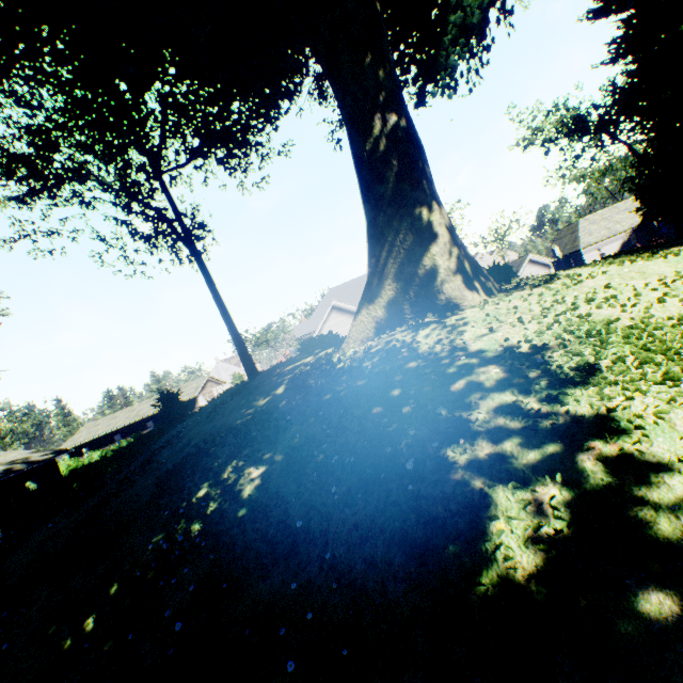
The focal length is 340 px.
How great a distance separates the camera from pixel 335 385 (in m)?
7.42

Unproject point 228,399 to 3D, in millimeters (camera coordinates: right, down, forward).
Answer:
(-3900, 2014, 11828)

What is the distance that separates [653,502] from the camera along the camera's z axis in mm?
2902

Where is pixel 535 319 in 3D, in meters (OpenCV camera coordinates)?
(3.55, -0.40, 6.26)

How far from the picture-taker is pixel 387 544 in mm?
3836

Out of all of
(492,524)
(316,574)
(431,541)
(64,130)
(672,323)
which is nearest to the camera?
(492,524)

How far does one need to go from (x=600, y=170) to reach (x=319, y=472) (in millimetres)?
88576

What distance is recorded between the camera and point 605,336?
4.86 meters

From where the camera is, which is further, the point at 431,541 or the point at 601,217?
the point at 601,217

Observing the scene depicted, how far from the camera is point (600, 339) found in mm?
4875

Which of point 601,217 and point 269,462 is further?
point 601,217

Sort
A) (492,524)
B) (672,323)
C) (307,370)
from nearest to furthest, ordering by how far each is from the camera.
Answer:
1. (492,524)
2. (672,323)
3. (307,370)

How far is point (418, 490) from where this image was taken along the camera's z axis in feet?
13.8

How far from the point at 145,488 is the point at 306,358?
18.4 ft

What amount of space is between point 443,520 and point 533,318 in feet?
13.9

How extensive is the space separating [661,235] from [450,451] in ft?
214

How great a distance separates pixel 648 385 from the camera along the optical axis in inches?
154

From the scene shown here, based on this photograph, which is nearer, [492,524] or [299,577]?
[492,524]

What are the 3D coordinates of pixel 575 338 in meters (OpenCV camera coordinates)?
(3.52, -0.04, 5.14)

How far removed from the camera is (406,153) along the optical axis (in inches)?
327

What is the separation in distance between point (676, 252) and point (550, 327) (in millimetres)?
4630

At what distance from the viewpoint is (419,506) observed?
4020 millimetres

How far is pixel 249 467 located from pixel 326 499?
2.40 metres
